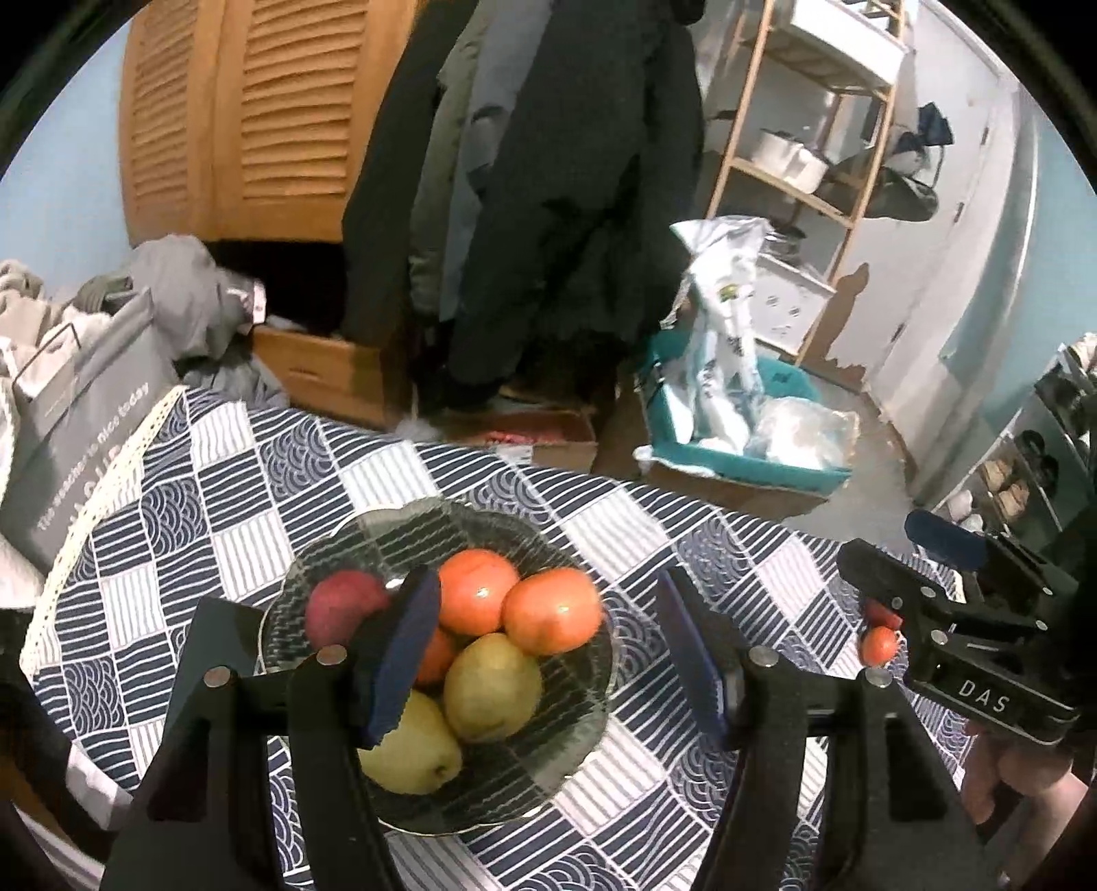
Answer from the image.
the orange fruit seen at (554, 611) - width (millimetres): 63
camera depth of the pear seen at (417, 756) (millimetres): 187
